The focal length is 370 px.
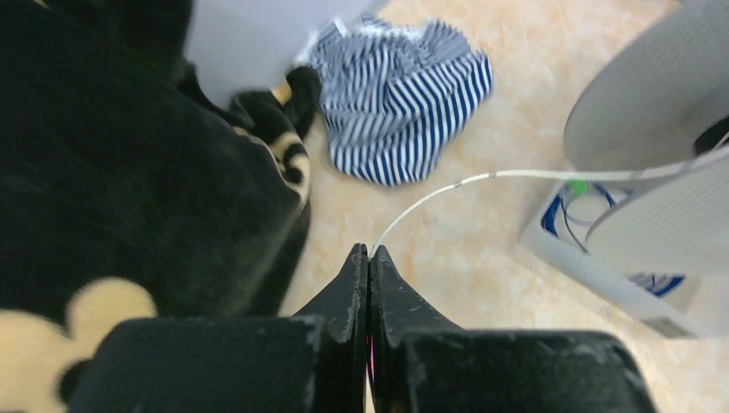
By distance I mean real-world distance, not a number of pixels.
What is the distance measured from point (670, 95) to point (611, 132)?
0.031 metres

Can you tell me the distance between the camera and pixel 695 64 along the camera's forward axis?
0.157 metres

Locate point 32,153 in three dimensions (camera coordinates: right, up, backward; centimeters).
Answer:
(-16.4, 2.6, -17.8)

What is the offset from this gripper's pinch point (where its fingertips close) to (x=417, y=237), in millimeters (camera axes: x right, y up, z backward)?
(51, -15, -258)

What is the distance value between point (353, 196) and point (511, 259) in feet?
0.610

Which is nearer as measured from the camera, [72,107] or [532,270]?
[72,107]

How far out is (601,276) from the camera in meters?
0.339

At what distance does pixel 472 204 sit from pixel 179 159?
0.985ft

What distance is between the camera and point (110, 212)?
20.0 centimetres

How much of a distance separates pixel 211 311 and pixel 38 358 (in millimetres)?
95

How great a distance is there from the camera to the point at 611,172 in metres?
0.233

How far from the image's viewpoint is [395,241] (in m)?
0.407

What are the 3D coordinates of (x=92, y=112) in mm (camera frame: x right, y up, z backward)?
(-152, 51, -201)

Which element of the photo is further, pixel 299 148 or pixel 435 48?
pixel 435 48

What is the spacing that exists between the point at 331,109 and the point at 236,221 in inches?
8.52

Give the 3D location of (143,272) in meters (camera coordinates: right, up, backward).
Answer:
(-0.131, -0.038, -0.212)

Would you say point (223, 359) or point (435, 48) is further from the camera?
point (435, 48)

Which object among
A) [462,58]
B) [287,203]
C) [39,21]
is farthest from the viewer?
[462,58]

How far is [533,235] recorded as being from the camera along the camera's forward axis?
1.195 ft

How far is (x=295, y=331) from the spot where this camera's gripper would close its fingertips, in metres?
0.116

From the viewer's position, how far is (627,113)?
186 millimetres

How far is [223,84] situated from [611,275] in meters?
0.449

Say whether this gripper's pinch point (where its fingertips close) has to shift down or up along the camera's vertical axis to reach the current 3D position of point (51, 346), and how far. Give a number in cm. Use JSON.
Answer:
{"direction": "down", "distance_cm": 4.9}

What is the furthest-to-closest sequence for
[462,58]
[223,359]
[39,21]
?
[462,58] → [39,21] → [223,359]

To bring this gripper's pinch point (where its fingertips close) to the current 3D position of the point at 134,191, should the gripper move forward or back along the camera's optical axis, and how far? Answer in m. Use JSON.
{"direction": "forward", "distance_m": 0.060}

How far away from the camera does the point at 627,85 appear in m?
0.171

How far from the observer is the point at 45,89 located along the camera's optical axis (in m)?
0.188
